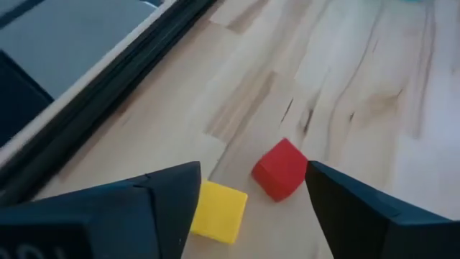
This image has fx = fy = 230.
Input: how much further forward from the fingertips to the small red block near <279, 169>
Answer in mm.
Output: About 42 mm, forward only.
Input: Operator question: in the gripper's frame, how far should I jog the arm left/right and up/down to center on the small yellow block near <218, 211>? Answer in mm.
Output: Go 18 mm left and 30 mm down.
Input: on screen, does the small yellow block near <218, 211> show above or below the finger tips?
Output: The small yellow block near <218, 211> appears below the finger tips in the shot.
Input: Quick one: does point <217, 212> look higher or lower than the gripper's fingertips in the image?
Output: In the image, point <217, 212> appears lower than the gripper's fingertips.
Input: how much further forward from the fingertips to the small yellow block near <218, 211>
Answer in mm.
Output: About 10 mm, forward only.
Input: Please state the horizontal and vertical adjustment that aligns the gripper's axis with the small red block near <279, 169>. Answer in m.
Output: It's 0.022 m right and 0.021 m down.
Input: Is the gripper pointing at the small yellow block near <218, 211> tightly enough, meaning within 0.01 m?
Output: no
